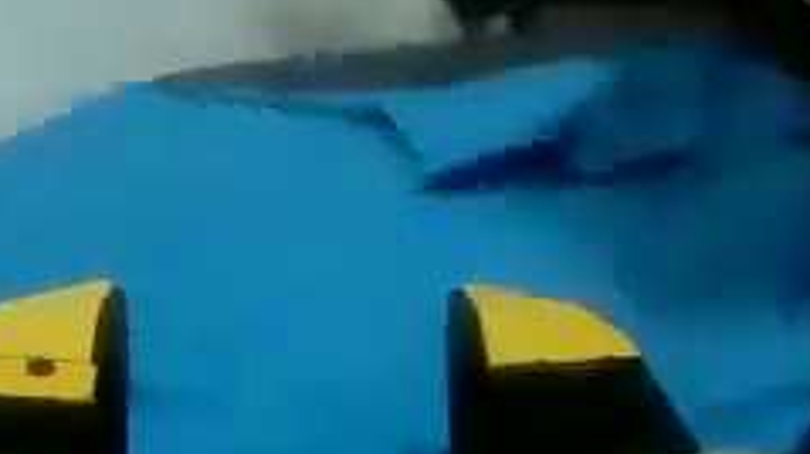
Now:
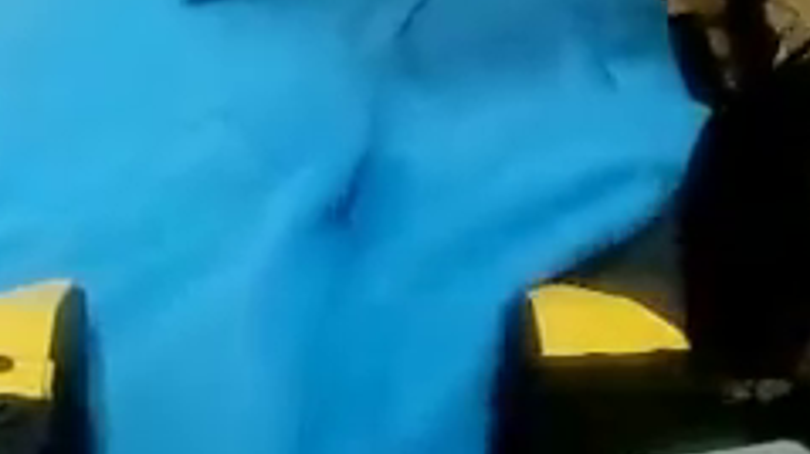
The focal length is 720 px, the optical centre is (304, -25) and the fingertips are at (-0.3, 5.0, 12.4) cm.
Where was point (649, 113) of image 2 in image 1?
out of view
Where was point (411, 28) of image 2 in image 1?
[624, 248]
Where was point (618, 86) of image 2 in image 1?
[794, 323]
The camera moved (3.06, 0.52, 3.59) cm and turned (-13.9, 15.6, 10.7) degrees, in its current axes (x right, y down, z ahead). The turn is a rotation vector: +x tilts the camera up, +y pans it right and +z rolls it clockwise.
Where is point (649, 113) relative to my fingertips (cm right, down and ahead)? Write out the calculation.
Match in image 1: out of view, so can't triangulate
Estimated depth ≈ 15.5 cm
Right of the camera ≈ 8.2 cm
Down from the camera ≈ 3.3 cm
From the fingertips = (right, down, depth) − fingertips = (8.2, 3.3, 15.5) − (-0.3, 5.0, 12.4) = (8.5, -1.7, 3.1) cm
Between the fingers? no
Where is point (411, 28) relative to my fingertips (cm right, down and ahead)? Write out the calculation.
Match in image 1: (624, 248)
Lens distortion: too large to triangulate
Estimated depth ≈ 22.6 cm
Right of the camera = (x − centre x) × depth ÷ focal length = (411 − 304) × 22.6 ÷ 720 = 3.4 cm
Down from the camera = (y − centre y) × depth ÷ focal length = (28 − (-25)) × 22.6 ÷ 720 = 1.7 cm
From the fingertips = (right, down, depth) − fingertips = (3.4, 1.7, 22.6) − (-0.3, 5.0, 12.4) = (3.7, -3.3, 10.2) cm
Between the fingers? no
